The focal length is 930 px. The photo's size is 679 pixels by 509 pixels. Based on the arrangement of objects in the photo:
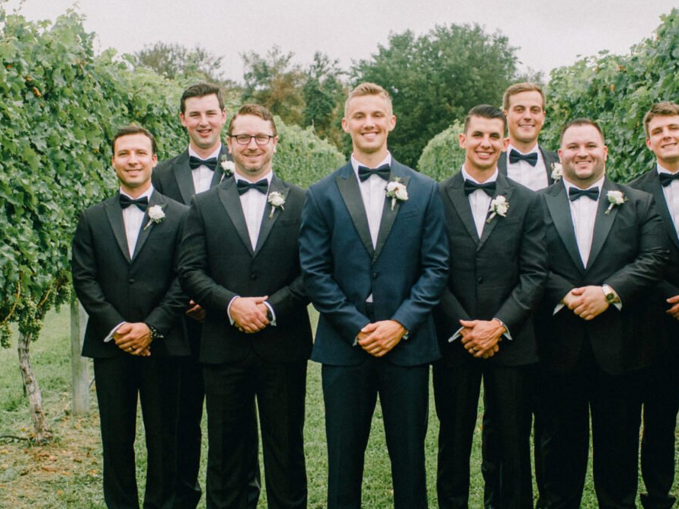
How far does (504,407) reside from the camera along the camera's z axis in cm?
509

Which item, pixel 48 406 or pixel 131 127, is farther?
pixel 48 406

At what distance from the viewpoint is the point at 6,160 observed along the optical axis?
676cm

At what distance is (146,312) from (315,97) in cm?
6099

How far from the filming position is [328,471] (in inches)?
202

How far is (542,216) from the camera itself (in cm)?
508

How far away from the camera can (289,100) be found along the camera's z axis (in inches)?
2404

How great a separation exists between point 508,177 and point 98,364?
108 inches

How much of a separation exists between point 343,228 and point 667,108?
2.27 meters

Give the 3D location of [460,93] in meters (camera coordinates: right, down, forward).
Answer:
(7.98, -10.60, 60.55)

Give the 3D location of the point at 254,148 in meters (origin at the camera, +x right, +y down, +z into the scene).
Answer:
(-0.46, -0.58, 5.10)

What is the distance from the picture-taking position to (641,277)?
5.19m

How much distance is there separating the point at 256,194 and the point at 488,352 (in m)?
1.54

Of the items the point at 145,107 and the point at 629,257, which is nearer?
the point at 629,257

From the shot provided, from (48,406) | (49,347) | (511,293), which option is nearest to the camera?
(511,293)

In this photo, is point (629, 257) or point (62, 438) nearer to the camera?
point (629, 257)

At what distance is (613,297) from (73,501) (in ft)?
13.1

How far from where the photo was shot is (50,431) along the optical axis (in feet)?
27.1

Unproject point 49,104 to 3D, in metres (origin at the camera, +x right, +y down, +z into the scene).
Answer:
(-2.47, -1.29, 8.02)

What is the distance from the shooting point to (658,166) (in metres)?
5.68

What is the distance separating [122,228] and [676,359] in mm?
3410

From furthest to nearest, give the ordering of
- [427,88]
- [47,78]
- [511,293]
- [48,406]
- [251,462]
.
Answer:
[427,88]
[48,406]
[47,78]
[251,462]
[511,293]

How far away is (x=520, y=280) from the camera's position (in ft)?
16.4
